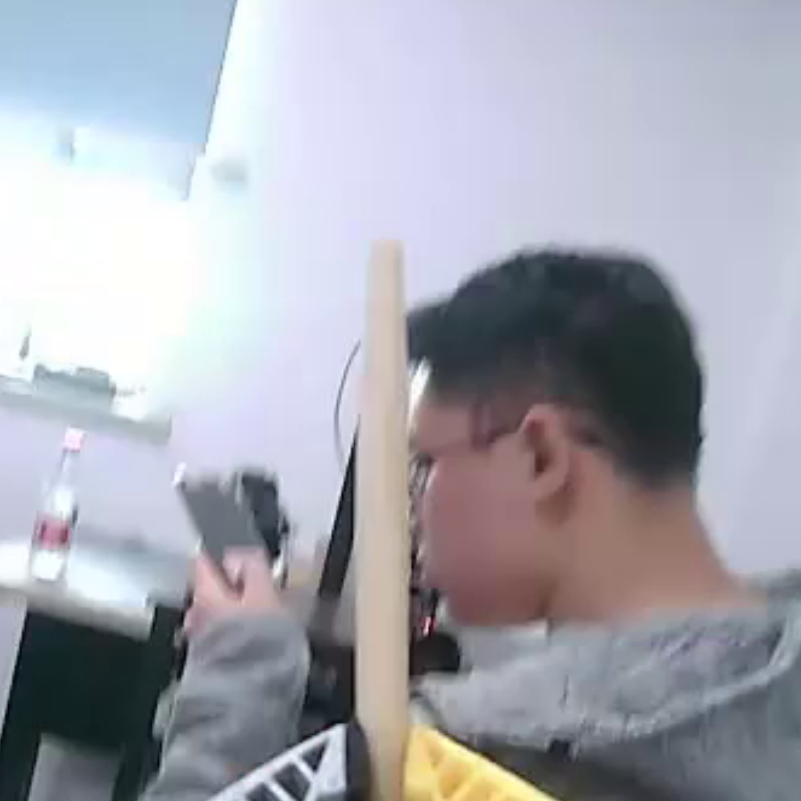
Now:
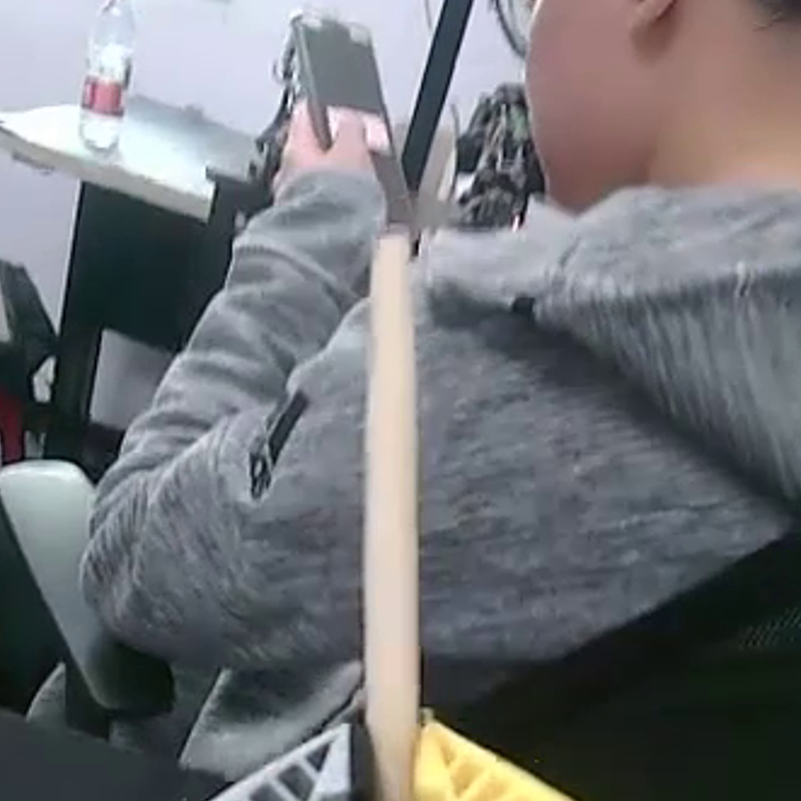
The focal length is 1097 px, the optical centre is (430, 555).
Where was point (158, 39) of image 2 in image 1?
[101, 479]
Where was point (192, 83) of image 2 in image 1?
[133, 515]
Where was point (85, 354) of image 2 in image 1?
[22, 767]
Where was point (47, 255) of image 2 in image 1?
out of view
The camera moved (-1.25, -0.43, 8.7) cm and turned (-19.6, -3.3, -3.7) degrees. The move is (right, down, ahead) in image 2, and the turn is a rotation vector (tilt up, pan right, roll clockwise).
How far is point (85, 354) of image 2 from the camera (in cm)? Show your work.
In image 1: (22, 767)
Lens distortion: small
With the camera's turn undone = (22, 767) rotated by (19.6, 3.3, 3.7) degrees = (94, 363)
Disparity in x = 94 - 85 = 9 px, too small to triangulate
Depth ≈ 170.3 cm
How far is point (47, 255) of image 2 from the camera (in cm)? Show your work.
In image 1: out of view, so can't triangulate
Depth ≈ 189.5 cm
